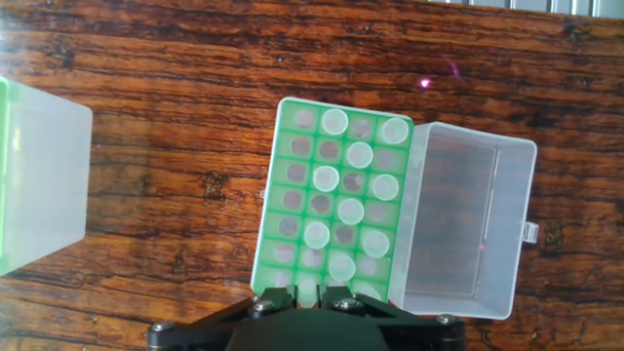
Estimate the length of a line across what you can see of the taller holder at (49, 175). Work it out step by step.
Real span ≈ 12.0 cm
Edges: (46, 93), (46, 254)
Apparent span = 254 - 93 = 161 px
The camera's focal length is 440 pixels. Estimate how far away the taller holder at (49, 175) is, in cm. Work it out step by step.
Distance = focal length × real span / apparent span = 440 × 12.0 / 161 = 32.8 cm
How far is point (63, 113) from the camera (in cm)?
34.5
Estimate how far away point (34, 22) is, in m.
0.393
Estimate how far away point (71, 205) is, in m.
0.368
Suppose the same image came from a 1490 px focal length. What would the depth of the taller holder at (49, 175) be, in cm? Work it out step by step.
Distance = focal length × real span / apparent span = 1490 × 12.0 / 161 = 111.1 cm
